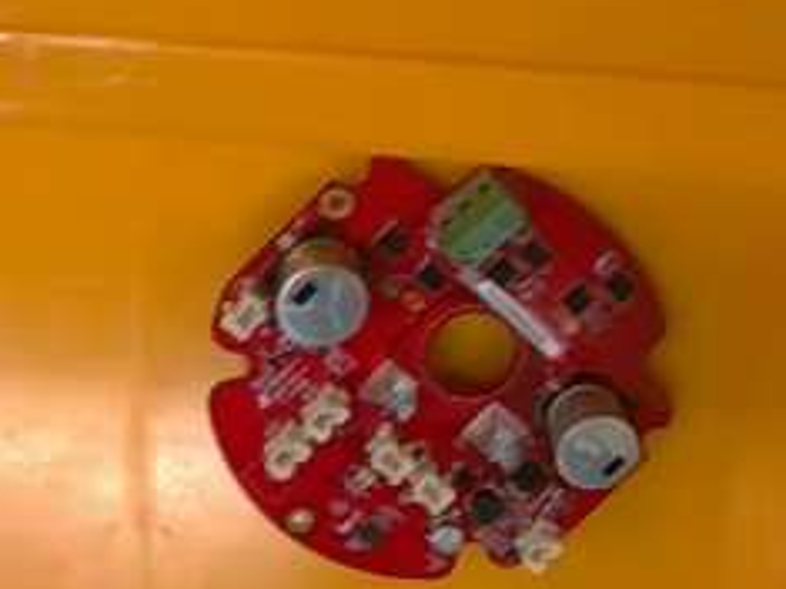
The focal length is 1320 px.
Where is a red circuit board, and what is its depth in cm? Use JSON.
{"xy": [369, 450], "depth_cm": 26.4}
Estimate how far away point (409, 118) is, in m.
0.183
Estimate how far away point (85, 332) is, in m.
0.266
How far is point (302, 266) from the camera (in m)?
0.239
